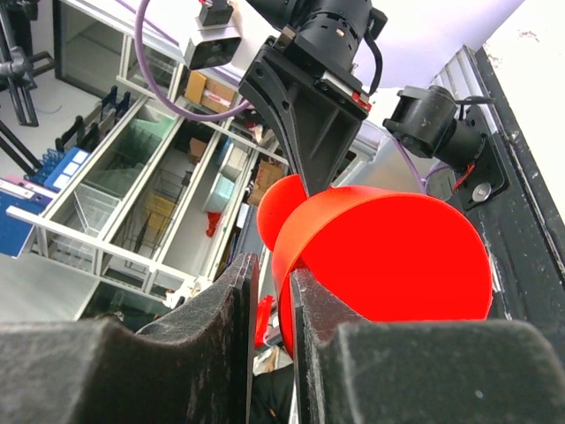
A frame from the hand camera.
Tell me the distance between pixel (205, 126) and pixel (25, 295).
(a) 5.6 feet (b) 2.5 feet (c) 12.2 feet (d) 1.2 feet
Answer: (a) 5.6 feet
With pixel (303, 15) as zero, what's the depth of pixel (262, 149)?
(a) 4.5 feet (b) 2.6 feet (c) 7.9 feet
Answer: (c) 7.9 feet
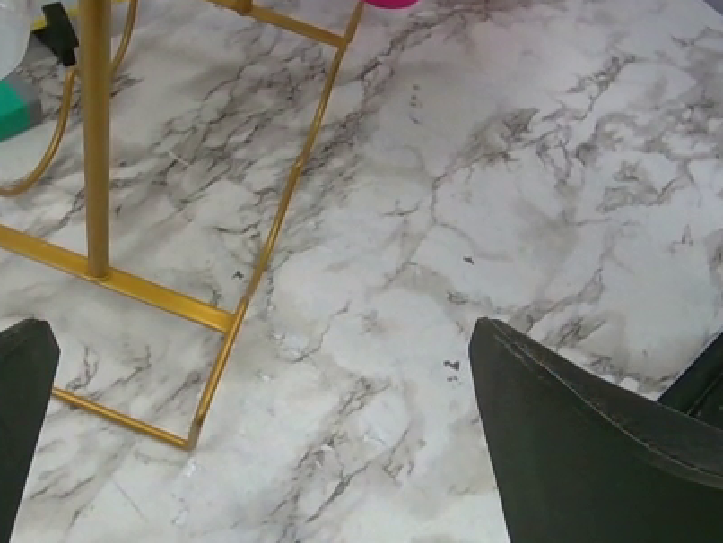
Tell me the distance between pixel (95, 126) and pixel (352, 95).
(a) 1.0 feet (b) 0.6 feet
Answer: (a) 1.0 feet
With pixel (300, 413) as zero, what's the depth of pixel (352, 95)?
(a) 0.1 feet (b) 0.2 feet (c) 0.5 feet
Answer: (c) 0.5 feet
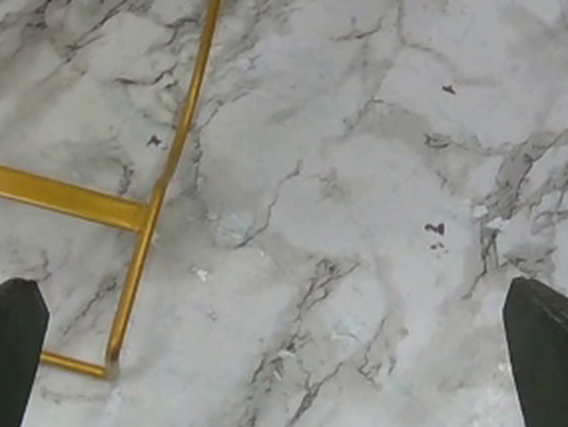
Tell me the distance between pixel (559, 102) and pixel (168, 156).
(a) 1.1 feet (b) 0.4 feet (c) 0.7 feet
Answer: (c) 0.7 feet
